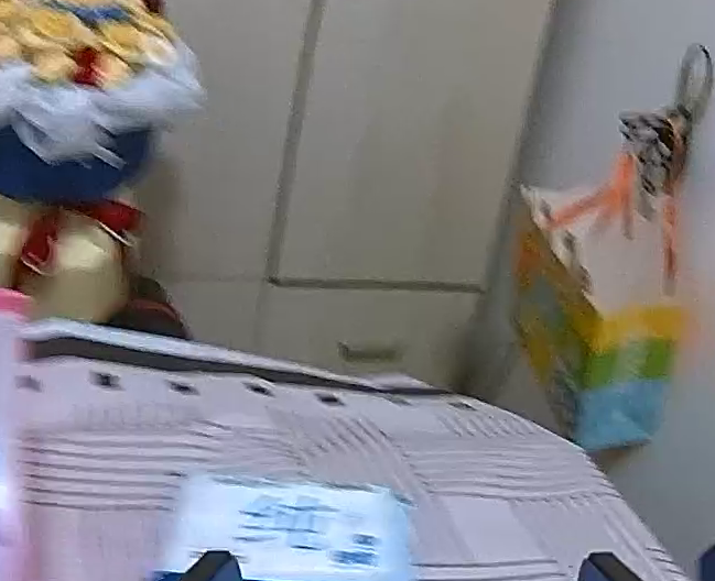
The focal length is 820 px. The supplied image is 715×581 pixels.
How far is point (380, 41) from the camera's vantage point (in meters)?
1.075

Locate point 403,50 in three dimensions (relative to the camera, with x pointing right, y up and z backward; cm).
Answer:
(6.0, 32.9, -109.1)

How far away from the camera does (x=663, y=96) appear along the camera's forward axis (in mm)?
932

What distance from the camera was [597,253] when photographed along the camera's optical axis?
0.831 meters

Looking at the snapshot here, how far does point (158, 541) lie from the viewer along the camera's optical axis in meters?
0.394

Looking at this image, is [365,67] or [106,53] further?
[365,67]

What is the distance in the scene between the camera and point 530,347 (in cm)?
99.9

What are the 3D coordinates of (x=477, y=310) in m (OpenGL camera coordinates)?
(0.192, -0.031, -1.313)

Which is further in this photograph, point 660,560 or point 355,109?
point 355,109

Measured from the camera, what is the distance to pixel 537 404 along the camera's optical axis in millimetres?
1120

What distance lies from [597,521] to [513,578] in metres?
0.100

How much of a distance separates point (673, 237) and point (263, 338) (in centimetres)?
60.2

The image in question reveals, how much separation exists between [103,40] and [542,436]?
53.1cm

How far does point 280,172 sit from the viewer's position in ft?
3.612

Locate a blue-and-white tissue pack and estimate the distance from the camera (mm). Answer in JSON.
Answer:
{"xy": [293, 533], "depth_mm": 384}

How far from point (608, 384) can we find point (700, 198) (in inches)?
9.23

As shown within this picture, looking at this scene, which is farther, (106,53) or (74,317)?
(74,317)

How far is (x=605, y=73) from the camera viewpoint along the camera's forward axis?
3.476 feet
